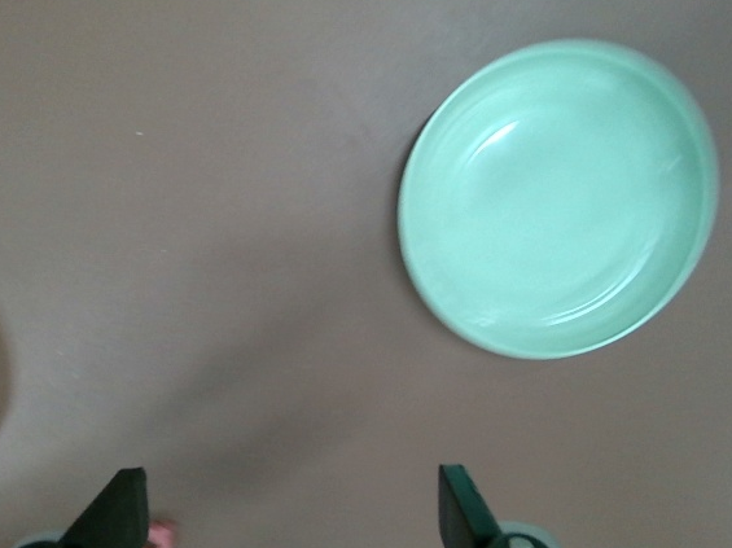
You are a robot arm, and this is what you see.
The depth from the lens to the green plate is 0.338 m.
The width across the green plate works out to 0.203 m.
